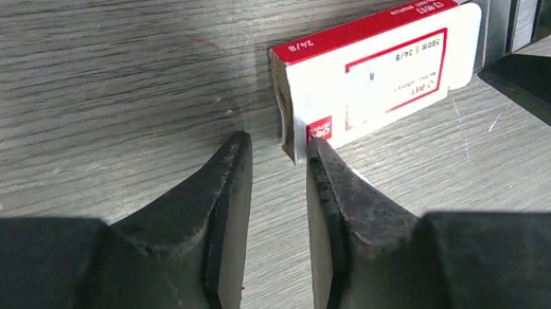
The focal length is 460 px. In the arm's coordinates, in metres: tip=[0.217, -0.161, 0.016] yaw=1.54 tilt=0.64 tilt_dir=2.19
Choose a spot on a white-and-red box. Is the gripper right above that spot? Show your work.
White-and-red box: at (374, 68)
Spot straight below the gripper: (273, 142)
Error right in the image ≈ 0.032 m
Error up in the image ≈ 0.023 m
Image right, in the arm's axes = (cos(yaw), sin(yaw)) = (cos(1.54), sin(1.54)) = (0.031, 1.000)
Image up, in the arm's axes = (-sin(yaw), cos(yaw)) = (-1.000, 0.031)
Move = error right * image right + error up * image up = 0.032 * (0.031, 1.000) + 0.023 * (-1.000, 0.031) = (-0.022, 0.033) m
Goal = tip + move = (0.217, -0.161) + (-0.022, 0.033) = (0.195, -0.128) m
Length of the move = sqrt((-0.022)^2 + 0.033^2) = 0.040 m
Lined up (within 0.02 m)? 0.040 >= 0.02, so no
